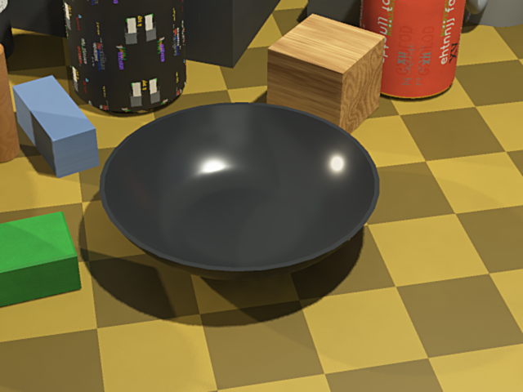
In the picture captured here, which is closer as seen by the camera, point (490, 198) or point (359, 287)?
point (359, 287)

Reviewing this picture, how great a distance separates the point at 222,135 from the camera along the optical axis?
690mm

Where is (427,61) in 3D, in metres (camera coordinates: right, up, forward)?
(0.118, 0.096, 0.745)

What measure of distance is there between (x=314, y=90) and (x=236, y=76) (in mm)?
104

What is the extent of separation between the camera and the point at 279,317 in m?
0.59

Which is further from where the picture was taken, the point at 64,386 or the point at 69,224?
the point at 69,224

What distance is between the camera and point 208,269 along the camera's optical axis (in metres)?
0.56

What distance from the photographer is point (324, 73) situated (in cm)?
69.5

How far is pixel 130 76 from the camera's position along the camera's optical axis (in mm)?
725

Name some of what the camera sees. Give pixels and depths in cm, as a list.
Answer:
- bowl (239, 189): 67.5 cm

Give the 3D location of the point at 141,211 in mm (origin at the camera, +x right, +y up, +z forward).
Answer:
(-73, -10, 640)

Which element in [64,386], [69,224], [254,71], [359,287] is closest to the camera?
[64,386]

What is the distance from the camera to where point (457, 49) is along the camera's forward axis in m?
0.76

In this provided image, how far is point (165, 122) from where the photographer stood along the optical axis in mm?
676

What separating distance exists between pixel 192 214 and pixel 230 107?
8.1 cm

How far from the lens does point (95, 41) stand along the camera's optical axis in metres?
0.71

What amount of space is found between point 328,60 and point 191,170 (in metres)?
0.12

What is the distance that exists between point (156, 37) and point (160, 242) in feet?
0.54
